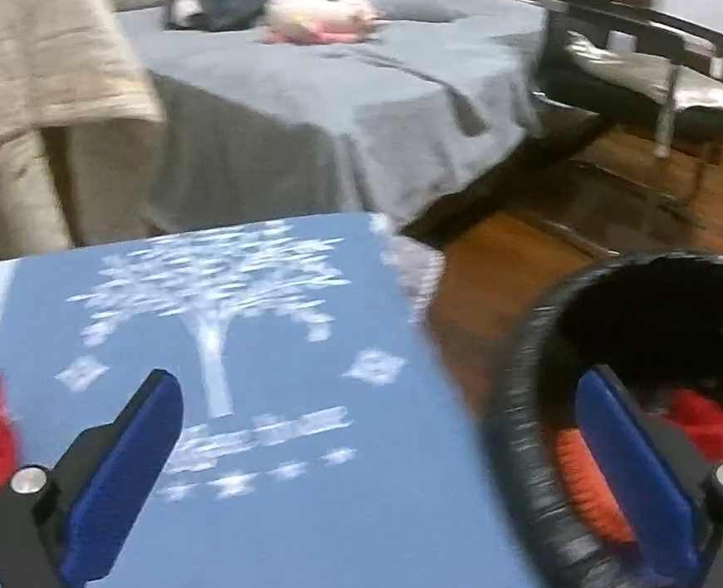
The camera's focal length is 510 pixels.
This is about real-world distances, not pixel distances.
Pixel (169, 192) and pixel (691, 497) sit about 1384 millimeters from each other.
Pixel (348, 316) and pixel (395, 194) sit about 666 millimeters from each other.
Pixel (339, 567) and pixel (474, 104) sit about 1043 millimeters from each other.
The picture puts pixel (169, 192) at a depth of 1289 millimeters.
Relative to the camera, pixel (395, 194) sits at a depth of 972 millimeters.
